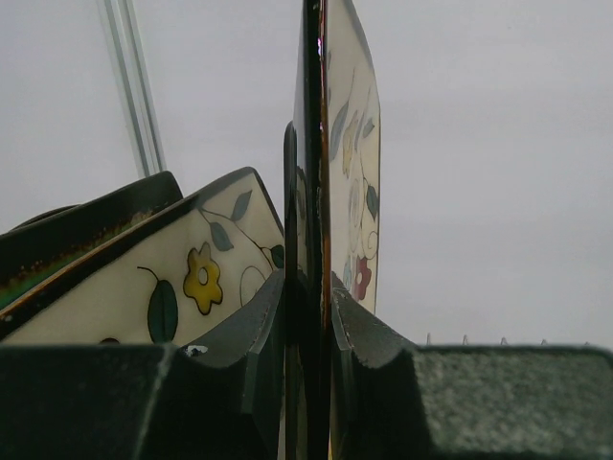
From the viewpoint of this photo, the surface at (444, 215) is 489mm away.
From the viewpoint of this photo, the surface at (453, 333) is 545mm away.
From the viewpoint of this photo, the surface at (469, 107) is 438mm away.
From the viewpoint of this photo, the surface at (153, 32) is 477mm away.
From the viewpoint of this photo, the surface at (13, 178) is 586mm away.
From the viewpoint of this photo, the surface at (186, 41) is 475mm away.
